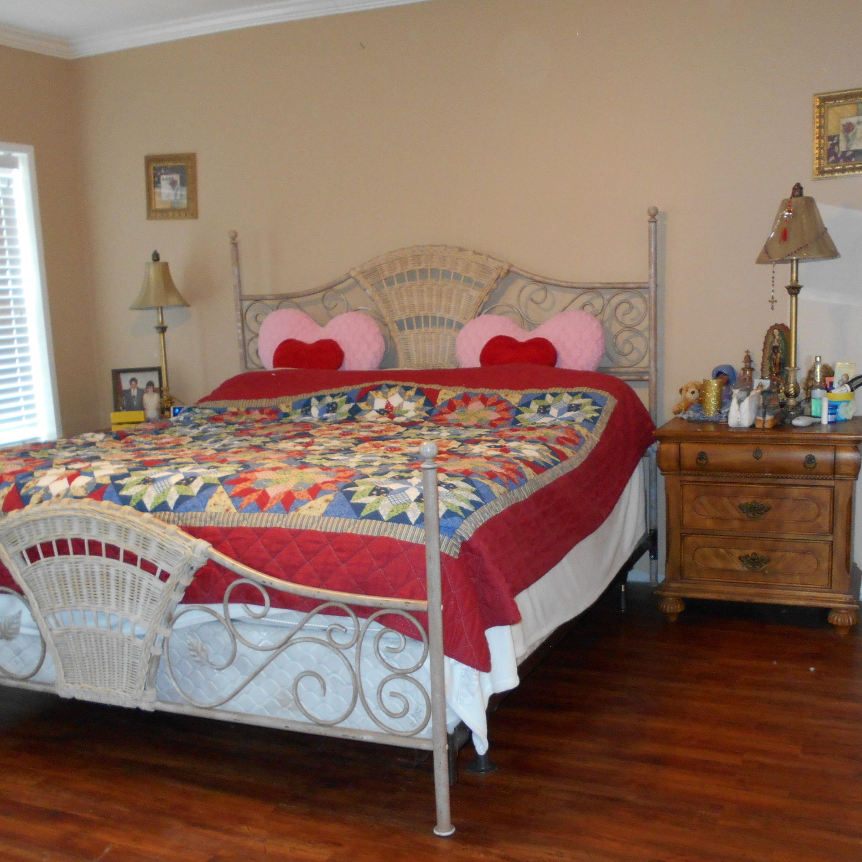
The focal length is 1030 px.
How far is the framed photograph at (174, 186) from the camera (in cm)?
485.8
